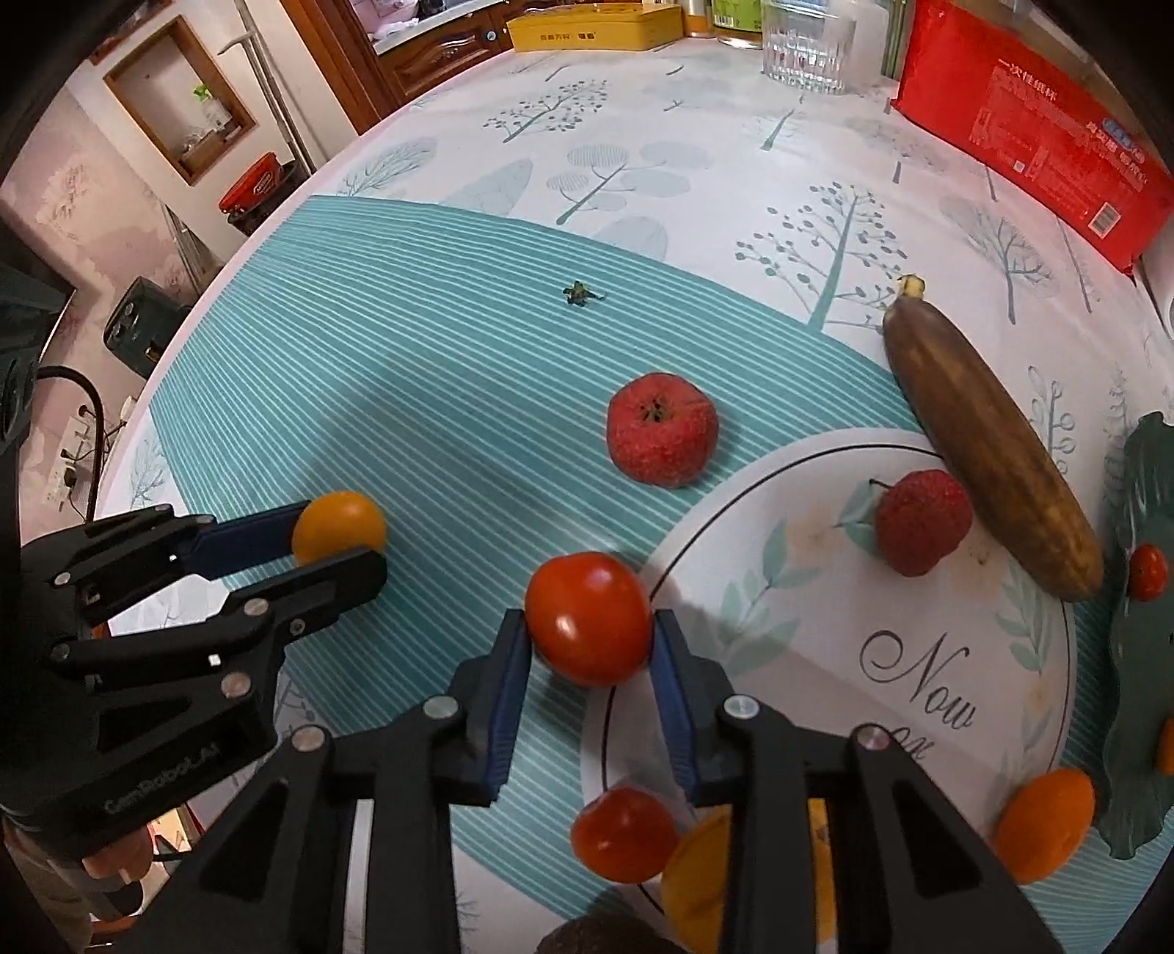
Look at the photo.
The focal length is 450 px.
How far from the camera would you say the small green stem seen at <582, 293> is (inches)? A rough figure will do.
7 inches or so.
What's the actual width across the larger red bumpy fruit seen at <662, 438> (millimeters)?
I'd put it at 32 millimeters.
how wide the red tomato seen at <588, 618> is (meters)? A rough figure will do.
I'd say 0.03 meters.
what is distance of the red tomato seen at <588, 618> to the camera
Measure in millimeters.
105 millimeters from the camera.
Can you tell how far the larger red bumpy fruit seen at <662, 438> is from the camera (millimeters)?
Looks like 117 millimeters.
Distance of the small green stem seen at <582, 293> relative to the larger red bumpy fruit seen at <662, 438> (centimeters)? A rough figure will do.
They're about 9 centimeters apart.
